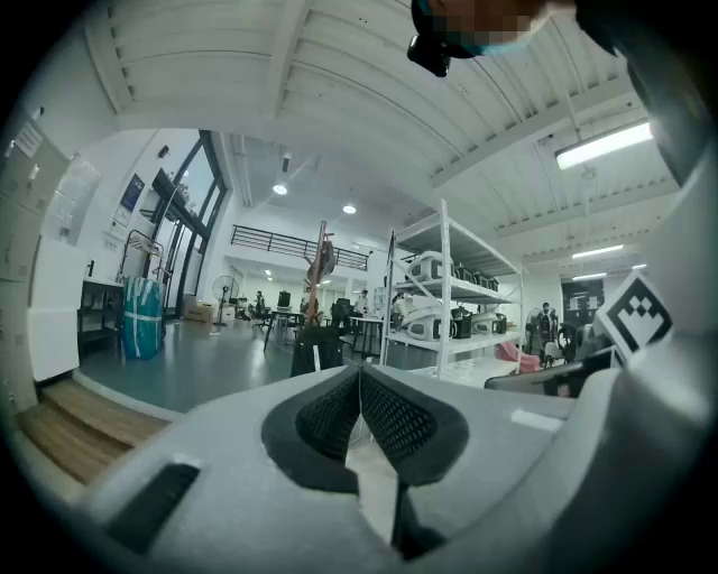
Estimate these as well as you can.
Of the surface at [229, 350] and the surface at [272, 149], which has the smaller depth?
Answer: the surface at [229, 350]
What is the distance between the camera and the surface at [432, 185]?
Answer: around 1.86m
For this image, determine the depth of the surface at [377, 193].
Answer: around 5.28m
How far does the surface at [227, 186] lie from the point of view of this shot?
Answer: around 4.27m
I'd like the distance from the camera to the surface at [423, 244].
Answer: around 1.52m
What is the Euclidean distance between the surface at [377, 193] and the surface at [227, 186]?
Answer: around 5.04m
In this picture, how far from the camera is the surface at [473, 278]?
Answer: around 1.39m
